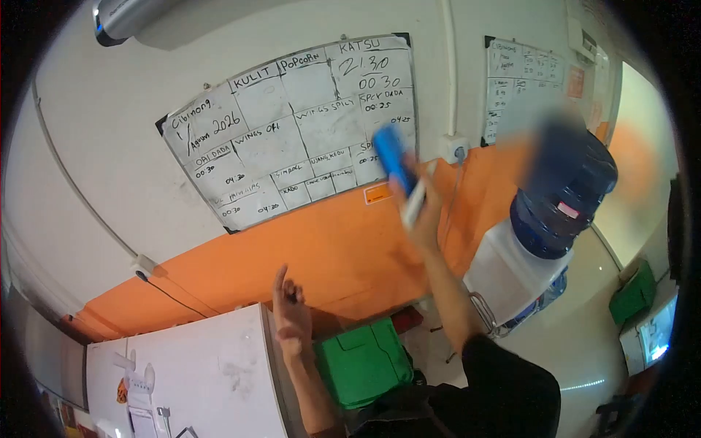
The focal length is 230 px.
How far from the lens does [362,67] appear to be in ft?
1.28

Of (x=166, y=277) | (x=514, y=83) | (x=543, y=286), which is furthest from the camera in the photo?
(x=166, y=277)

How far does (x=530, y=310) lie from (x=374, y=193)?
0.91 m

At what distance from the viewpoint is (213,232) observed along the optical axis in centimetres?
58.2

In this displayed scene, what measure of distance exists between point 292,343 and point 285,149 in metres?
0.41

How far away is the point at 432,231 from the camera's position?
1.112 ft

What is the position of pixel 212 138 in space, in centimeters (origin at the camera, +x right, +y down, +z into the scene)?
(-29.0, -20.3, 41.1)

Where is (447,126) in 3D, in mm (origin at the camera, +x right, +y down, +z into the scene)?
(299, -293, 542)

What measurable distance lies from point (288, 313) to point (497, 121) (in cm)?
82.5

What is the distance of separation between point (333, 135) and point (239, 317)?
761 mm

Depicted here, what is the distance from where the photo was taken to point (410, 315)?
5.031 feet

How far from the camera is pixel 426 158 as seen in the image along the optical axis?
0.62m

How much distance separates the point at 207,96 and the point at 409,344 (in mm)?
1589

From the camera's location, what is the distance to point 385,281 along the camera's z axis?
112.9 centimetres

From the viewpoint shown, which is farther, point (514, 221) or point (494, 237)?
point (494, 237)

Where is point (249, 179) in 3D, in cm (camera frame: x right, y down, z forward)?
(-23.2, -12.3, 51.8)

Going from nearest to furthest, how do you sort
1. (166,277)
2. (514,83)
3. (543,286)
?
(514,83) → (543,286) → (166,277)

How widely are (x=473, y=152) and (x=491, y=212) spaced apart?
17.28 inches

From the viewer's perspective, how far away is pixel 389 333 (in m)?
0.93

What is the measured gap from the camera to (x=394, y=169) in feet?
1.06

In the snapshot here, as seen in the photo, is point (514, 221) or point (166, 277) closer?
point (514, 221)

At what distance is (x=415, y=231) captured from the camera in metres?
0.33
